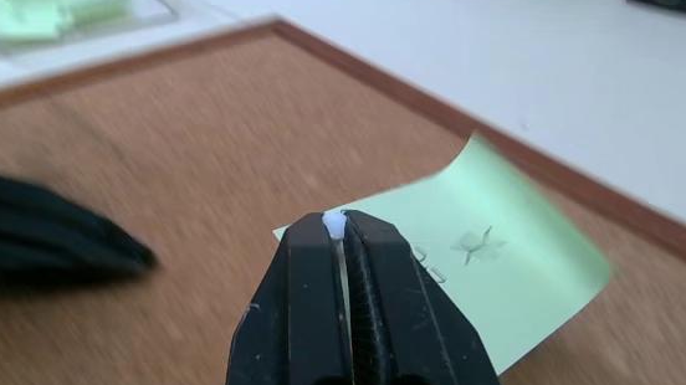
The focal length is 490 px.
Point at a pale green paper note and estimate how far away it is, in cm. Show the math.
Position in the image: (507, 257)
Endpoints: (422, 180), (562, 325)
Apparent size = √((562 − 422)² + (325 − 180)²) = 202 px
True size ≈ 5.8 cm
Distance = focal length × true size ÷ apparent size = 490 × 5.8 ÷ 202 = 14.1 cm
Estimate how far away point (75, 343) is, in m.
0.138
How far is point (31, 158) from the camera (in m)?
0.208
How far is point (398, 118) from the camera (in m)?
0.239
